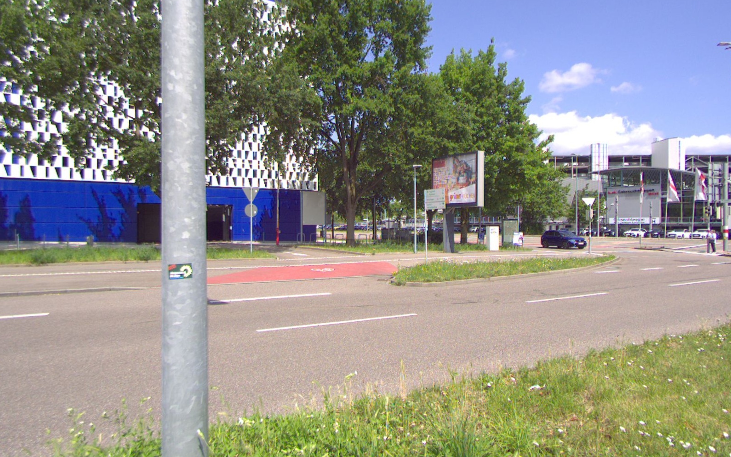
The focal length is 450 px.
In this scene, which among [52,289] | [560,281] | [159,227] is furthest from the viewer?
[560,281]

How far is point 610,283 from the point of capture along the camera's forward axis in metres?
12.4

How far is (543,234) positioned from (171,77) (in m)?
45.5

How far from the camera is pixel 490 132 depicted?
32.8m

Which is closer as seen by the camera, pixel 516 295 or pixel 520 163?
pixel 516 295

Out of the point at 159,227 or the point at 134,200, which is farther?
the point at 134,200

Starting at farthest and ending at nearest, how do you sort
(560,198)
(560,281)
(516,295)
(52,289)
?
(560,198), (560,281), (52,289), (516,295)

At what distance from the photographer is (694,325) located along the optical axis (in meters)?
6.23

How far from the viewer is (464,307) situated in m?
8.79

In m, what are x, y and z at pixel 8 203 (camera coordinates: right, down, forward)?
(-23.97, -1.62, 29.34)

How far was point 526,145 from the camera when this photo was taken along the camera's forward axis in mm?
37607

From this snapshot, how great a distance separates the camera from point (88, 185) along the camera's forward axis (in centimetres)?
3211

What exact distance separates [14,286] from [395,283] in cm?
973

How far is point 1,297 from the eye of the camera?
9.74 metres

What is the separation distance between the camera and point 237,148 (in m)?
39.1

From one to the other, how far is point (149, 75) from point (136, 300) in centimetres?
887

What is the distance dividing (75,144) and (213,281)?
11.5 meters

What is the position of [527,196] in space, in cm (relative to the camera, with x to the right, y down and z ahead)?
(2620, -502, 7477)

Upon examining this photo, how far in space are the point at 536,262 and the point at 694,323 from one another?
35.7ft

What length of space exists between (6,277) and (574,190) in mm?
72897

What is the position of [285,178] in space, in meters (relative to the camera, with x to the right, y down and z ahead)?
(-8.70, -5.18, 48.53)

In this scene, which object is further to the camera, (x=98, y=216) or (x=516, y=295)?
(x=98, y=216)

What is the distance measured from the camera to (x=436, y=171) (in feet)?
87.2
